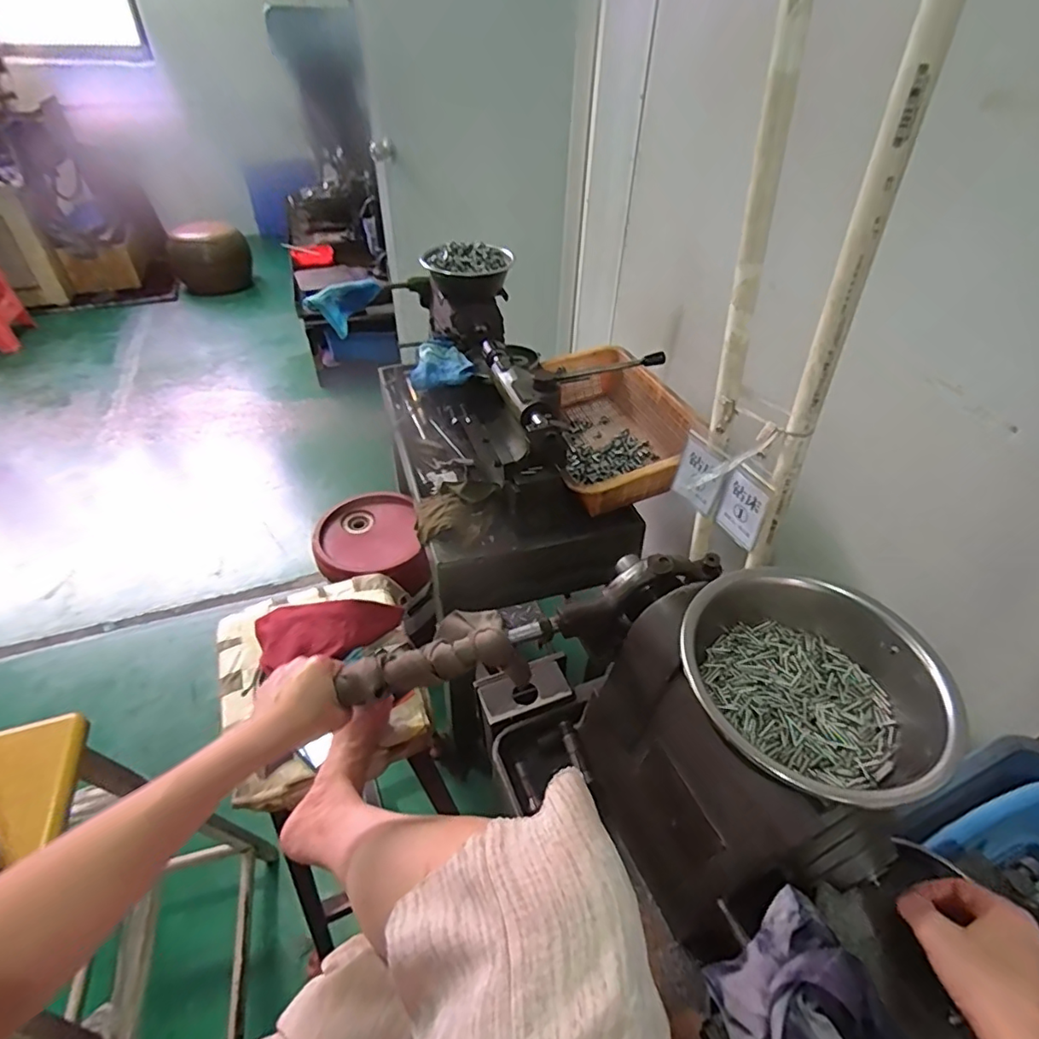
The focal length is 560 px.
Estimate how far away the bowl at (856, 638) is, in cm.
39.9
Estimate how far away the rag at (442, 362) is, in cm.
97.3
